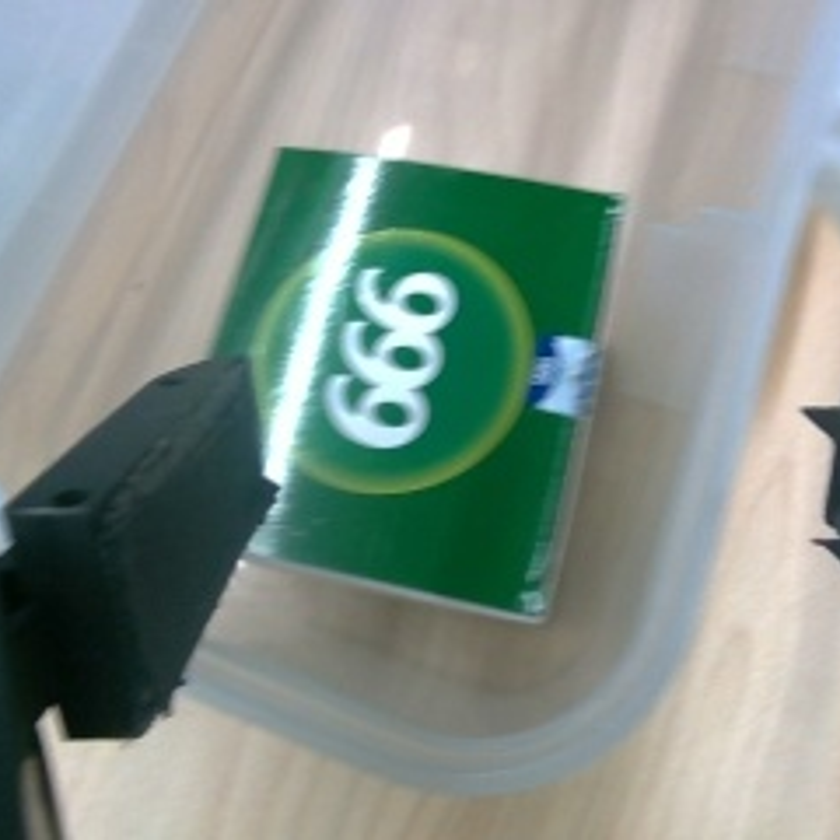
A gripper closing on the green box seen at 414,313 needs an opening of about 3 inches.
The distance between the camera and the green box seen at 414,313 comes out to 6 inches.
